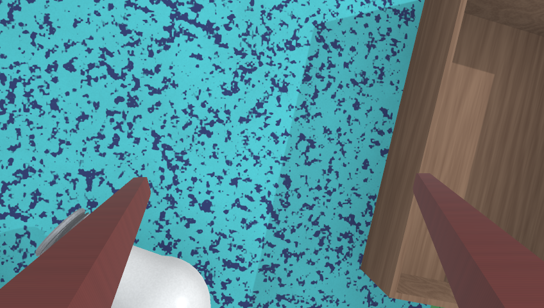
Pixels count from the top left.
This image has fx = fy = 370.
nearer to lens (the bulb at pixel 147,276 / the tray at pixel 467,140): the bulb
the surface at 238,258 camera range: 19.2 centimetres
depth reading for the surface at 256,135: 18.9 centimetres
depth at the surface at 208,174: 18.7 centimetres
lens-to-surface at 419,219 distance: 19.9 centimetres
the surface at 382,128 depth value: 19.7 centimetres
